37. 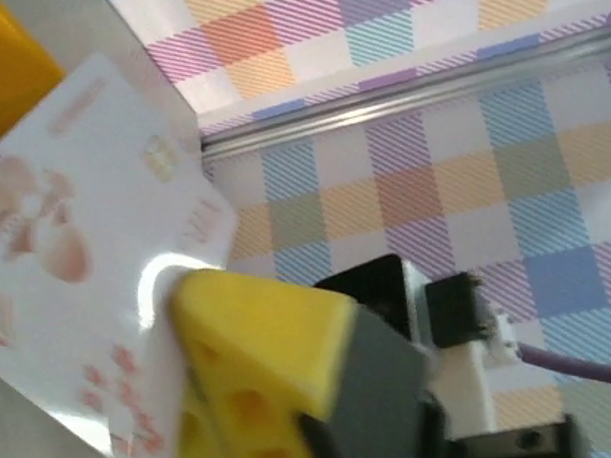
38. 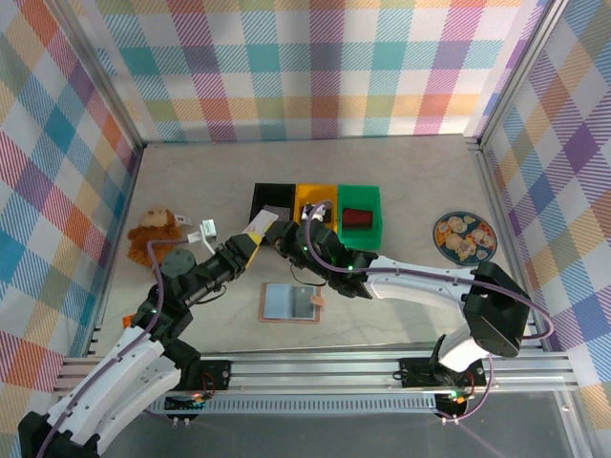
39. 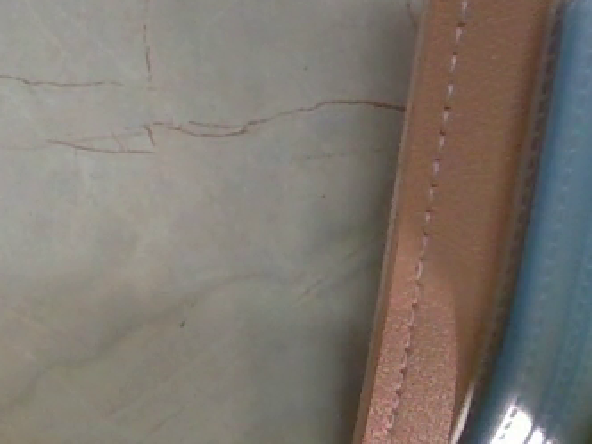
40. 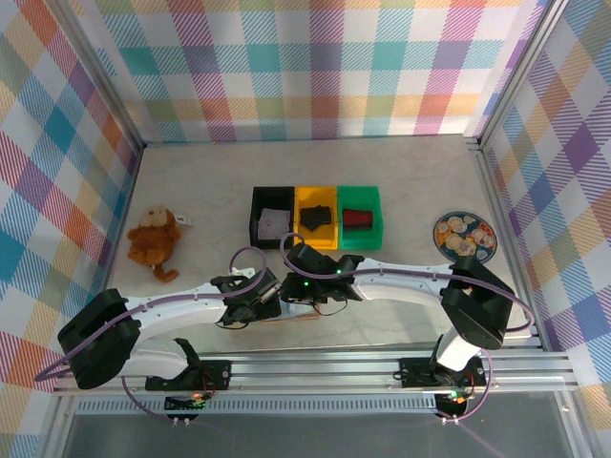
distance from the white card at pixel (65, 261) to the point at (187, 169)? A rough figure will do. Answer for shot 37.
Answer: 5 cm
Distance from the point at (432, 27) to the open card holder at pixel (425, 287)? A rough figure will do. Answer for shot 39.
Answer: 3 cm
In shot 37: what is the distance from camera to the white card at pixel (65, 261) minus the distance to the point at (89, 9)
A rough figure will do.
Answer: -53 cm
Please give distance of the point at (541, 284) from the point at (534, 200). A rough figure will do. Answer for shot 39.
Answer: 1 cm
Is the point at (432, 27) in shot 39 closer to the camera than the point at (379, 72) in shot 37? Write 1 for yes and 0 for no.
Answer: 1
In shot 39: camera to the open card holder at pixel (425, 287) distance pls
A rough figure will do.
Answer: 9 cm
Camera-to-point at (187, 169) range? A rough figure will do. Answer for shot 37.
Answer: 14 cm
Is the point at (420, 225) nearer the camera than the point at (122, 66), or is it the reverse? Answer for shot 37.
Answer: the point at (122, 66)
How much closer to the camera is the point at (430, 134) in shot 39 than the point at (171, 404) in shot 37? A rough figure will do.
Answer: 2 cm
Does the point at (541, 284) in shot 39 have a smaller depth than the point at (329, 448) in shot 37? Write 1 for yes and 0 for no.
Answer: 1
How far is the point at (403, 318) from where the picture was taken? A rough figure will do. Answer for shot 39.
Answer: 9 cm
